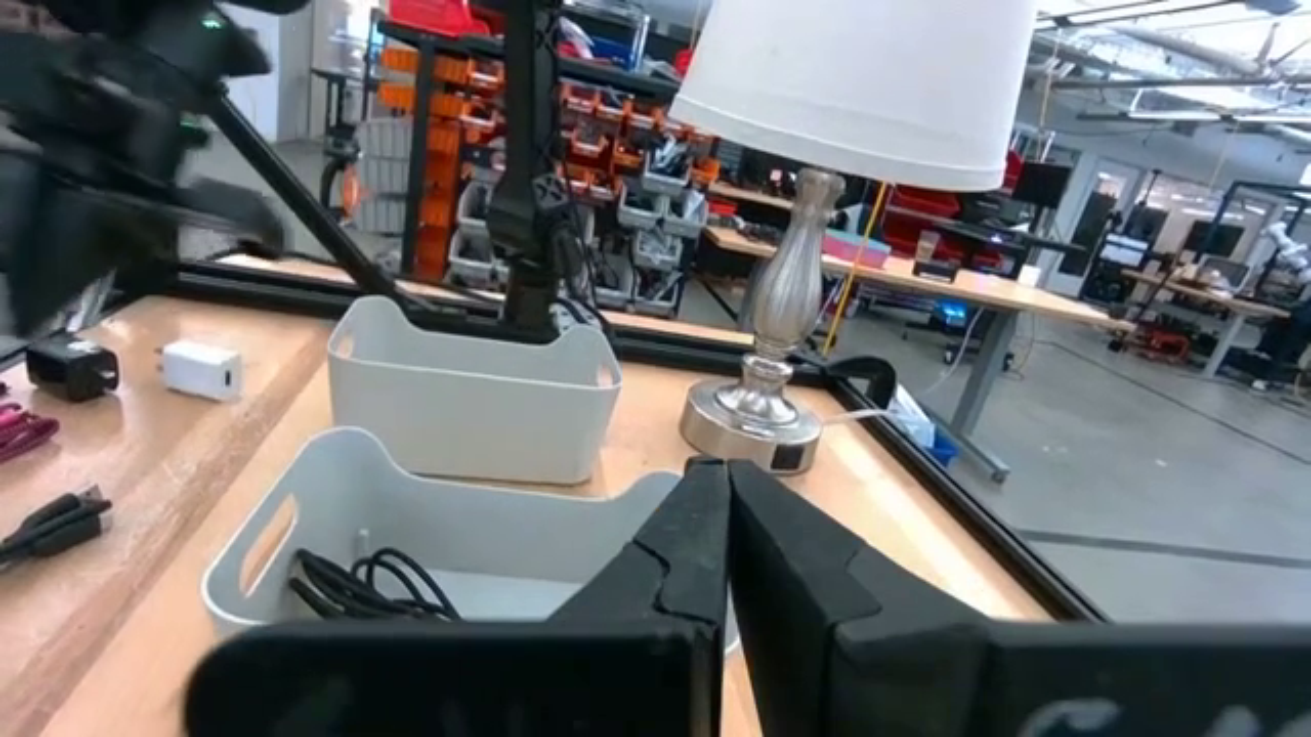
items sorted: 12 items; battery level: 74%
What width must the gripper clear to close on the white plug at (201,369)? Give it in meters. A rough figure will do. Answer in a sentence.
That'd be about 0.04 m.

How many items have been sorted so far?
12 items

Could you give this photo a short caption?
Robot gripper over a workshop table

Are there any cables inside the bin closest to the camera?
Yes, there are black cables in it.

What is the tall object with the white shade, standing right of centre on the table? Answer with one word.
Lamp

